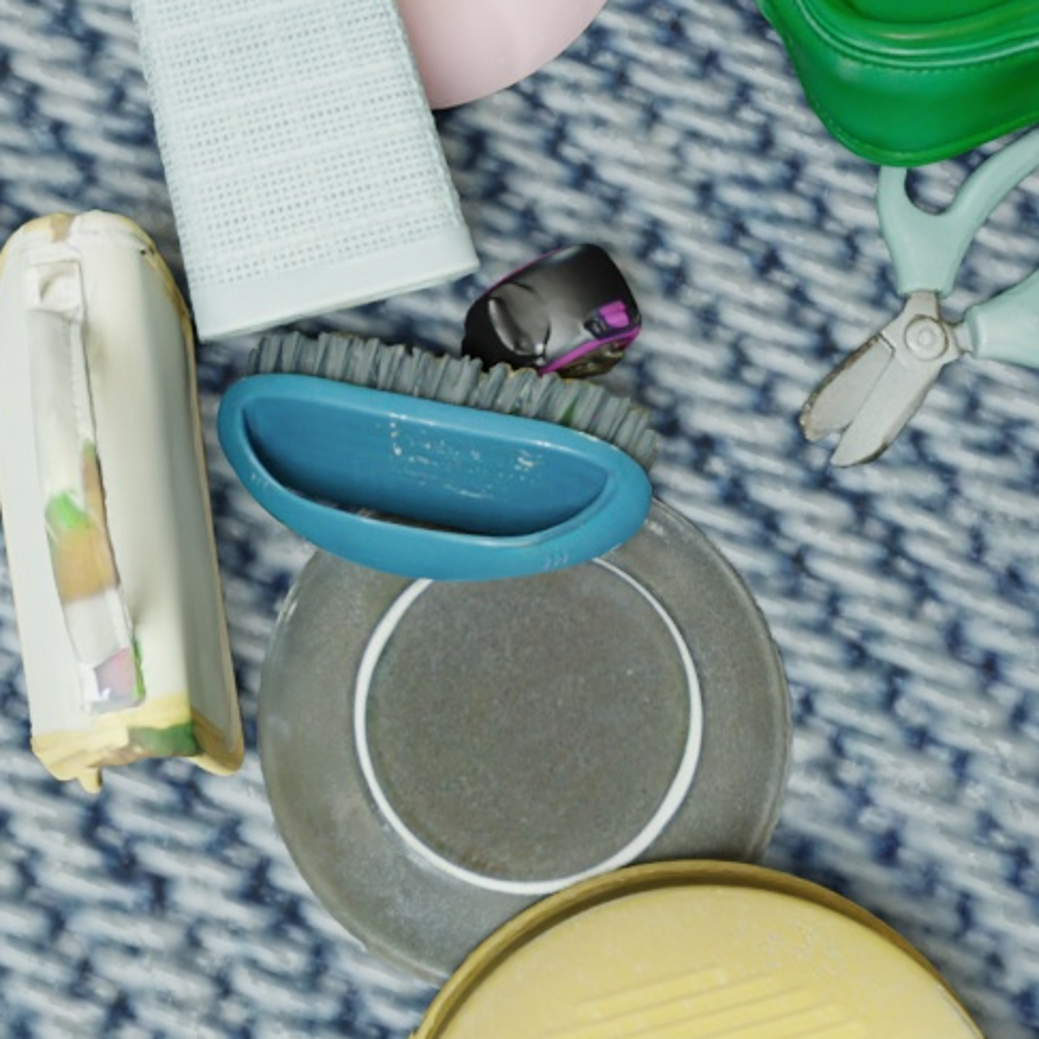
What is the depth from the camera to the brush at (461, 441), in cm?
62.5
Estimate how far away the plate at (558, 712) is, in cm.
64.1
